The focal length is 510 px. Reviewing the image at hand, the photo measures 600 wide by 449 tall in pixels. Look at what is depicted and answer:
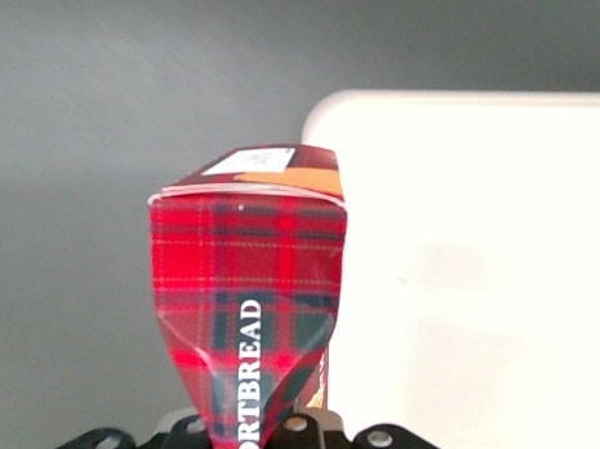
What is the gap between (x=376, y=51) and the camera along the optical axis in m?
0.346

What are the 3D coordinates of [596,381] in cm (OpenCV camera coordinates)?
(21.4, 11.3, 36.9)

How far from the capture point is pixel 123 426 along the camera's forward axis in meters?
0.393

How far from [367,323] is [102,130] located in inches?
9.35

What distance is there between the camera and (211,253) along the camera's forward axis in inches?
4.06

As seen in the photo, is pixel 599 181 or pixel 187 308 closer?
pixel 187 308

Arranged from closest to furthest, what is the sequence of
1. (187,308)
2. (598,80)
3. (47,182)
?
(187,308) < (598,80) < (47,182)

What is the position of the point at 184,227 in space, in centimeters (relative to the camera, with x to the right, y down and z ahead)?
(-2.3, 0.1, 10.3)

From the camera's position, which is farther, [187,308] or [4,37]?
[4,37]

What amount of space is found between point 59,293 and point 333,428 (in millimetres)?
314

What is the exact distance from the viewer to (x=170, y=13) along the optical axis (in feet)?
1.146

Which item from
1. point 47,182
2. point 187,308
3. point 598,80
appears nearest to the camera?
point 187,308

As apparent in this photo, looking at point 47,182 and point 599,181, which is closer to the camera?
point 599,181

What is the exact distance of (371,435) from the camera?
4.33 inches

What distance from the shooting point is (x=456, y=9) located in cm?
33.9

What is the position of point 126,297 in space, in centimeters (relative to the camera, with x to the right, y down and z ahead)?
(-13.0, 5.5, 37.9)

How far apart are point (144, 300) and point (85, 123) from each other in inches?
5.37

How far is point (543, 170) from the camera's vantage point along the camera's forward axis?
0.347m

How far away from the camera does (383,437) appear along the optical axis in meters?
0.108

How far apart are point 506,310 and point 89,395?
12.56 inches

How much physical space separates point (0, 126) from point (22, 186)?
1.83 inches

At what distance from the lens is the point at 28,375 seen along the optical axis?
1.284 feet
